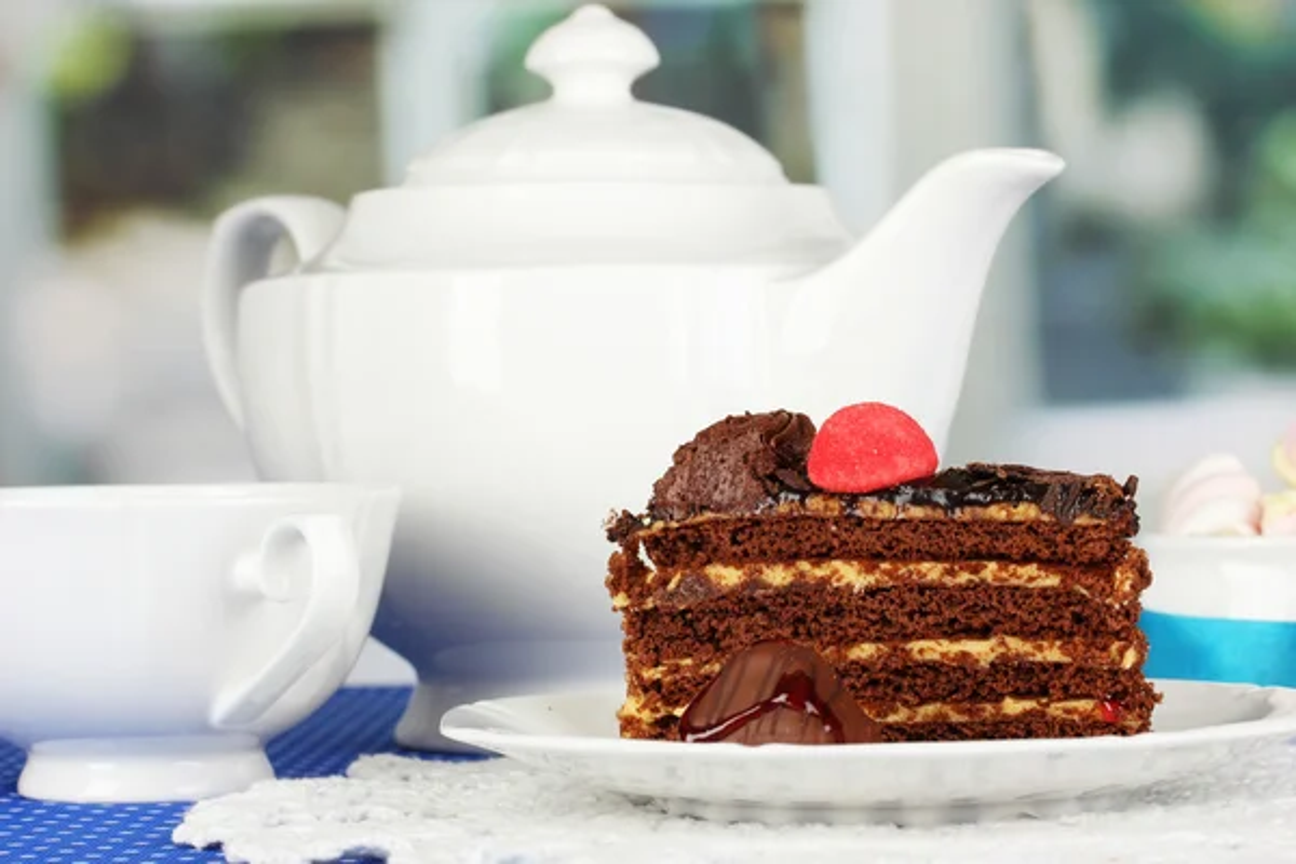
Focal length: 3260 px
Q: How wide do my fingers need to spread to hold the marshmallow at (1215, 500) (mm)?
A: 22 millimeters
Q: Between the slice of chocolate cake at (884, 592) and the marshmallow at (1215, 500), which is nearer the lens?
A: the slice of chocolate cake
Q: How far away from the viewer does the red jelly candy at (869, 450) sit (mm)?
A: 590 millimeters
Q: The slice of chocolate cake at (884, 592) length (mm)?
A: 98 millimeters
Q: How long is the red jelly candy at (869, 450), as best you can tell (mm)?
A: 22 millimeters
